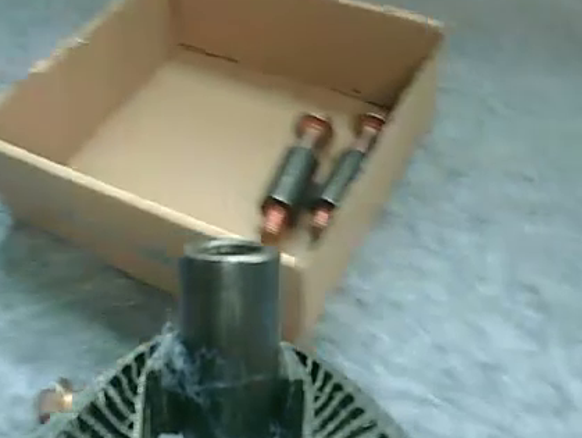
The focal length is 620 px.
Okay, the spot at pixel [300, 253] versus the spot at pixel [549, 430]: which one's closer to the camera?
The spot at pixel [549, 430]

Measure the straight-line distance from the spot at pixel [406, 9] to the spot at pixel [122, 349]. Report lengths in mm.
About 271 millimetres

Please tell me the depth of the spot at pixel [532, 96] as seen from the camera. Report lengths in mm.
About 331 millimetres

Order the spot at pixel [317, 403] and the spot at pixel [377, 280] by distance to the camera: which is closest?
The spot at pixel [317, 403]

